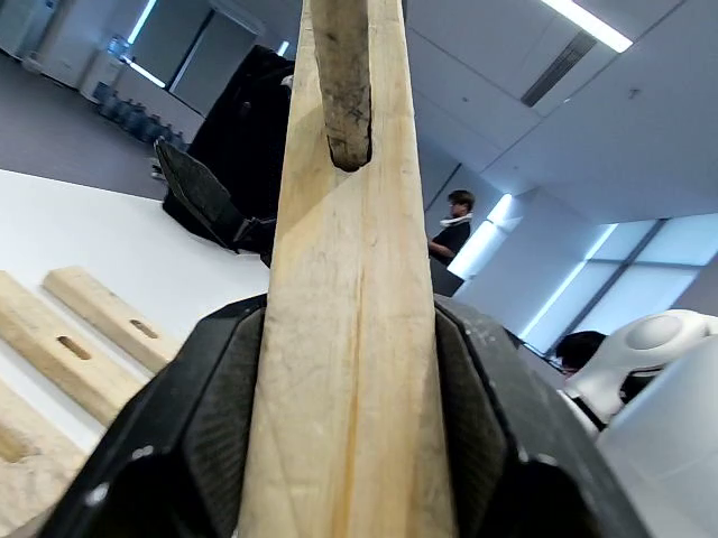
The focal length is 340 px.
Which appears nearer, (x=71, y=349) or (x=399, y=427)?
(x=399, y=427)

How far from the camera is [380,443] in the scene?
0.222 feet

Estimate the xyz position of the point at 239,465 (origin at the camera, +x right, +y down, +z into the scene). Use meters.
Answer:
(-0.023, 0.034, 0.065)

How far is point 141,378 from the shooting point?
321 millimetres

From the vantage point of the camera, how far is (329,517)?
6.3 cm

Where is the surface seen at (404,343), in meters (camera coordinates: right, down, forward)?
(0.010, 0.013, 0.076)

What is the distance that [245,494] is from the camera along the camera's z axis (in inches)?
2.55

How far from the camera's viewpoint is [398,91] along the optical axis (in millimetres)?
106

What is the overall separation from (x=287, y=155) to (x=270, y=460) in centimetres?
7.8

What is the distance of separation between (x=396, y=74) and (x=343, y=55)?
1.84 inches

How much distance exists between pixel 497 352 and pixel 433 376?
1.6 centimetres

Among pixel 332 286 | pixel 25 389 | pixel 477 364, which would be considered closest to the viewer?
pixel 477 364

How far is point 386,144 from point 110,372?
302mm

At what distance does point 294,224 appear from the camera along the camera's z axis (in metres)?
0.09

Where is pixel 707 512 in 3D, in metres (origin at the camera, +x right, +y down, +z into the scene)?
(0.163, 0.106, 0.154)

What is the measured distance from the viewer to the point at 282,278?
83mm

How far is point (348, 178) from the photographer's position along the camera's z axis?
0.09 m

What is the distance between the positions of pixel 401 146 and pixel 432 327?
5.4 cm

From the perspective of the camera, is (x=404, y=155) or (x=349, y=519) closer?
(x=349, y=519)

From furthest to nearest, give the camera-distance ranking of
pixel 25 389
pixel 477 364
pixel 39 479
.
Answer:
pixel 25 389, pixel 39 479, pixel 477 364

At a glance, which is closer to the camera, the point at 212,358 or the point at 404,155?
the point at 212,358

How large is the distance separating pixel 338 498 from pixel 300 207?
0.07 m

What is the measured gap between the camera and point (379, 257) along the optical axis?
3.34 inches
